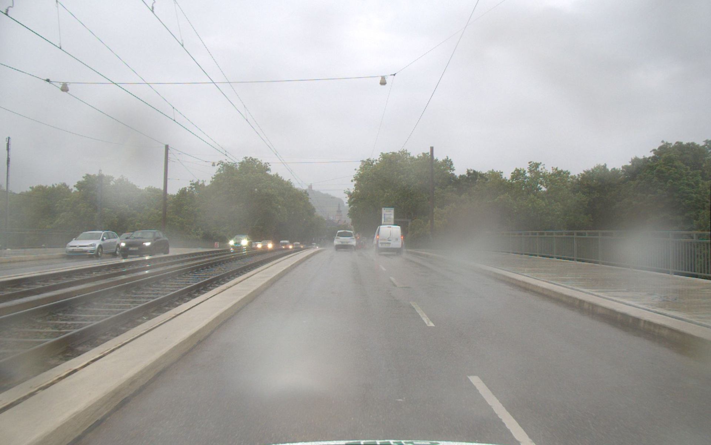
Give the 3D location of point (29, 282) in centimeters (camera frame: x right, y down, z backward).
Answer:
(-829, 150, -1493)

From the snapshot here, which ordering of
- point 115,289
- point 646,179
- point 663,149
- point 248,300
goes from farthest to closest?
1. point 663,149
2. point 646,179
3. point 115,289
4. point 248,300

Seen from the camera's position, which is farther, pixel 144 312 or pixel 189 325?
pixel 144 312

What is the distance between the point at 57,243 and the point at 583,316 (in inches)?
1598

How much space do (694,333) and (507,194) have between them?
7014 centimetres

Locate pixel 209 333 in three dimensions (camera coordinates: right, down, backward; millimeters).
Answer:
(-2063, 1484, -8097)

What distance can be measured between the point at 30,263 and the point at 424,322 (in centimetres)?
2657

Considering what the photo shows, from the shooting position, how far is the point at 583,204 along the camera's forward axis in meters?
77.4

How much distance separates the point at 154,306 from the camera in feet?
33.4

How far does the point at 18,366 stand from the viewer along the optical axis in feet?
19.7

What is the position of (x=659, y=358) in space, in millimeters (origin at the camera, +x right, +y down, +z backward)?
(3620, 1614, -7251)

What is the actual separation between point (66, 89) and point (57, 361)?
23380mm

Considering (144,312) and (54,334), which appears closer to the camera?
(54,334)

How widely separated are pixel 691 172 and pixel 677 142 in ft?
21.8

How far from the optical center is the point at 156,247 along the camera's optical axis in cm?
3305

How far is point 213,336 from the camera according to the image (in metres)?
8.12

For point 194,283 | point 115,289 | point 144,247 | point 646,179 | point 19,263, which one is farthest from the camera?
point 646,179

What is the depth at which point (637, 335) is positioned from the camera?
28.7ft

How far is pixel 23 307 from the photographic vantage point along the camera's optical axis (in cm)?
990

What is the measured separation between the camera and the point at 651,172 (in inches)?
2430

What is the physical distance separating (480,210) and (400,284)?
61806mm

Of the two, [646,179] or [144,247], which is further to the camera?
[646,179]

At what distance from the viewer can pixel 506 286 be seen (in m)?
16.0
